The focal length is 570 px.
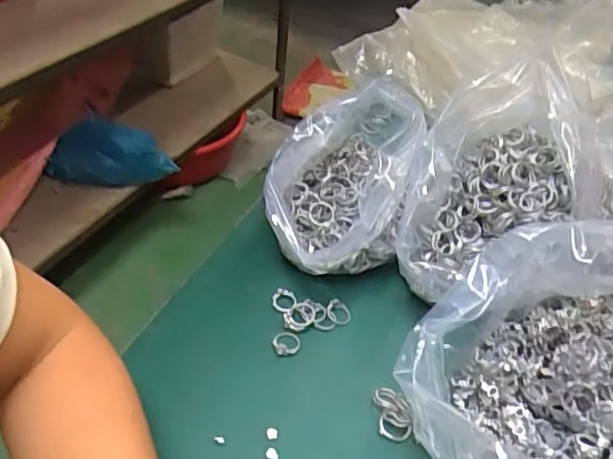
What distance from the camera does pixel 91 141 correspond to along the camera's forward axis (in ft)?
4.169

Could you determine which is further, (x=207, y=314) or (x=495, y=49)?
(x=495, y=49)

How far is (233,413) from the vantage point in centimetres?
39.8

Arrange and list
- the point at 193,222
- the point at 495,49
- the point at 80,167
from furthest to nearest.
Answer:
the point at 193,222 → the point at 80,167 → the point at 495,49

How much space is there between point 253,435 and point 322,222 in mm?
184

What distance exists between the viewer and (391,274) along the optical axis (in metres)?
0.521

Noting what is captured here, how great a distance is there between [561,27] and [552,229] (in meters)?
0.662

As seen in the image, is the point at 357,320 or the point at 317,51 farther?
the point at 317,51

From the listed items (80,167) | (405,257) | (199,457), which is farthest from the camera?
(80,167)

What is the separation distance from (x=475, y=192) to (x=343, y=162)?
118 mm

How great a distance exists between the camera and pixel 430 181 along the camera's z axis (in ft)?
1.510

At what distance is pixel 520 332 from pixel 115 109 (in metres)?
1.326

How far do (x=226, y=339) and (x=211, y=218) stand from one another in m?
1.033

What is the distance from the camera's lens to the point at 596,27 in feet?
2.924

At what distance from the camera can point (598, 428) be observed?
13.11 inches

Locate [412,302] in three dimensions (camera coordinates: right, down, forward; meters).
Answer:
(0.094, 0.065, 0.508)

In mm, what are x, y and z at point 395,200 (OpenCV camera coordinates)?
(72, -23, 463)

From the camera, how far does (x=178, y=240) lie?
1487 mm

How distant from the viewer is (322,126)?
48.2 cm

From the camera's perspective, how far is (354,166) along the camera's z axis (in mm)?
518

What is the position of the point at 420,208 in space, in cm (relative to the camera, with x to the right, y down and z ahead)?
(9.3, -1.7, 46.7)

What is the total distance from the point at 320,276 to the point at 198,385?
14.1 cm
